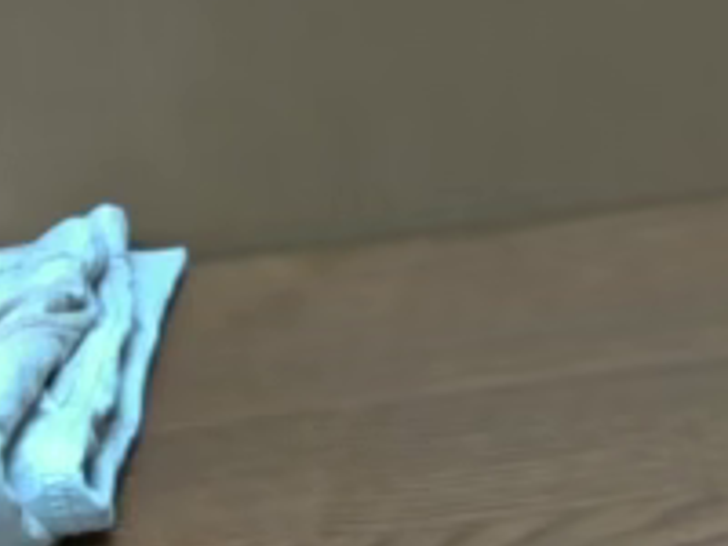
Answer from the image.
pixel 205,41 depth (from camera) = 596 mm
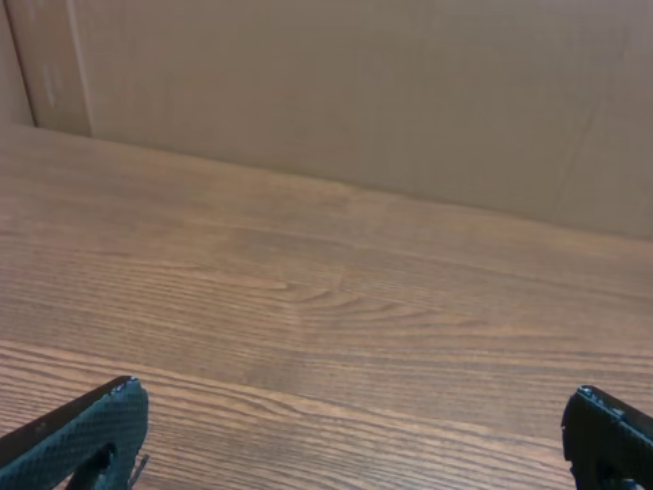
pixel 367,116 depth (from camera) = 578 mm
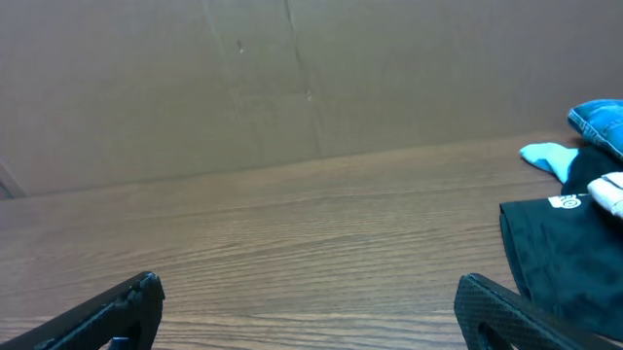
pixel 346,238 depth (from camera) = 402 mm
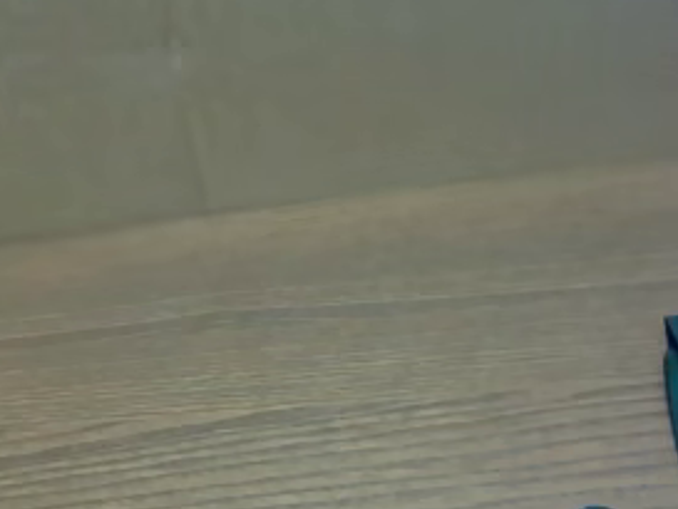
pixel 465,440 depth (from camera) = 377 mm
